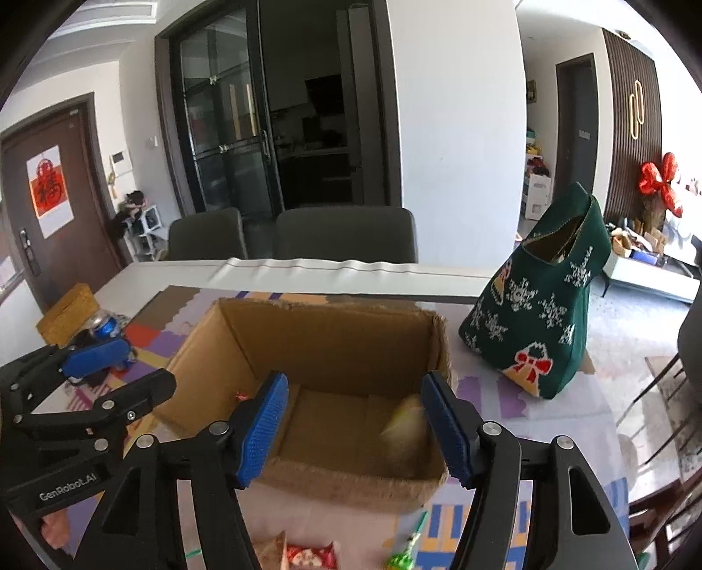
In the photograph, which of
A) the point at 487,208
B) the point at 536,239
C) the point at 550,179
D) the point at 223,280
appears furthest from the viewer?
the point at 550,179

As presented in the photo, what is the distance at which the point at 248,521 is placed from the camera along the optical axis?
0.650 feet

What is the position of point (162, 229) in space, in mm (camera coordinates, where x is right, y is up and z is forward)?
(-1487, 564, 1645)

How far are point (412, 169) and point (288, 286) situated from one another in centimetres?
89.4

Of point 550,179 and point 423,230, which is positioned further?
point 550,179

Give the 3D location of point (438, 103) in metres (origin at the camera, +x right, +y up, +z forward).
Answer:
(0.358, 0.854, 0.893)

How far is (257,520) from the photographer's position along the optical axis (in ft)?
0.656

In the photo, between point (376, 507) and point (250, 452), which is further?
point (376, 507)

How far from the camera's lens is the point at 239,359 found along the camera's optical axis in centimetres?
30.6

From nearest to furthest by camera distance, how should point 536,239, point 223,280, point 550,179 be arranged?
point 536,239 → point 223,280 → point 550,179

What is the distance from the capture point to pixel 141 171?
1419 mm

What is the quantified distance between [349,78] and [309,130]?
2.193m

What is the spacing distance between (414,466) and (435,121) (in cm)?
122.6

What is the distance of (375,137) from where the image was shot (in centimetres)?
120.9

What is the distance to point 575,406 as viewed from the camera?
25.5cm

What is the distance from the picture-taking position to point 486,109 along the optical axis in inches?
33.39

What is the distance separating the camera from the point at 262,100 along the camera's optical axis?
1111mm

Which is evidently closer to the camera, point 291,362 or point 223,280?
point 291,362

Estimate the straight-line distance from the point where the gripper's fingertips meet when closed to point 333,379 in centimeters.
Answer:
18.6

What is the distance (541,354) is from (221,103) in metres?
1.875

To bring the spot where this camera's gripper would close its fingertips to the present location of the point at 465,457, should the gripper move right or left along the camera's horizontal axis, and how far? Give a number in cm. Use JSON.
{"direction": "right", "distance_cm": 3.2}

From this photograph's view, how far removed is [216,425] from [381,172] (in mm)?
1440

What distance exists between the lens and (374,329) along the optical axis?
242 millimetres

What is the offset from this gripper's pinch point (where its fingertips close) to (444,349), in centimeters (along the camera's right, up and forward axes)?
(6.6, 0.1, 6.3)

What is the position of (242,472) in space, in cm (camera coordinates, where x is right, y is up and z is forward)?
(-3.2, -4.9, 6.2)

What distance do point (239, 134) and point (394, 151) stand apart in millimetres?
959

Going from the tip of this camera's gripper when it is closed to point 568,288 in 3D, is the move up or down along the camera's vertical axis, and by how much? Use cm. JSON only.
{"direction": "up", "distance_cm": 5.1}
